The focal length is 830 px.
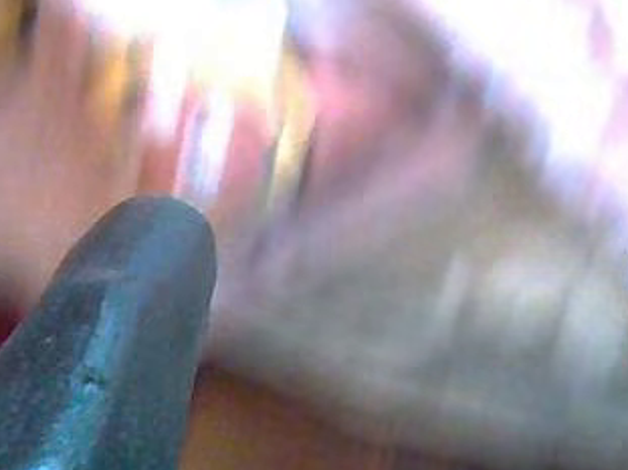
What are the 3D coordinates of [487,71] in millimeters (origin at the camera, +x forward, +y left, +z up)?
(240, -52, 49)

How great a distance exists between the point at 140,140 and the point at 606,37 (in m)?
0.147

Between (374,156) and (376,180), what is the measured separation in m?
0.011

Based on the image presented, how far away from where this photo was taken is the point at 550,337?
307 millimetres

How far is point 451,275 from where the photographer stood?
0.296 meters

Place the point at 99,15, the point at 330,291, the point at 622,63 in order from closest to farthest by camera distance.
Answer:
the point at 99,15
the point at 622,63
the point at 330,291

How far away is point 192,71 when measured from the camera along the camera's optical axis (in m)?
0.213

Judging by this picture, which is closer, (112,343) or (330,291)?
(112,343)

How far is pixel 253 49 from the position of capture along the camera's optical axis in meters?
0.218

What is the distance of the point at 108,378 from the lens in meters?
0.065

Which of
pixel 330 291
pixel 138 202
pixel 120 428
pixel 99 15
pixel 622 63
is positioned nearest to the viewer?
pixel 120 428

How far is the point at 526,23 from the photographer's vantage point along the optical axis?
0.242 m

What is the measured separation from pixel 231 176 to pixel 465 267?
101 mm

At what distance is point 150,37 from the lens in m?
0.212

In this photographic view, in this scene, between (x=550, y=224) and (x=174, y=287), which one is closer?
(x=174, y=287)

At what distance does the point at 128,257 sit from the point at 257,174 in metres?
0.158

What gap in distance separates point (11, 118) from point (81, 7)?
0.138ft

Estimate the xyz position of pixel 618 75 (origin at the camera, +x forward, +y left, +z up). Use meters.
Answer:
(0.256, -0.099, 0.051)

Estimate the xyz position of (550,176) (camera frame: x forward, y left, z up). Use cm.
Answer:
(26.3, -7.8, 1.9)

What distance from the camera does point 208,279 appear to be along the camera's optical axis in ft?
0.332

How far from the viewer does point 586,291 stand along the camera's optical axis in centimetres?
29.0

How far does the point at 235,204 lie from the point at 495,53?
0.090 m

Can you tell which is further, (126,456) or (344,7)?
(344,7)
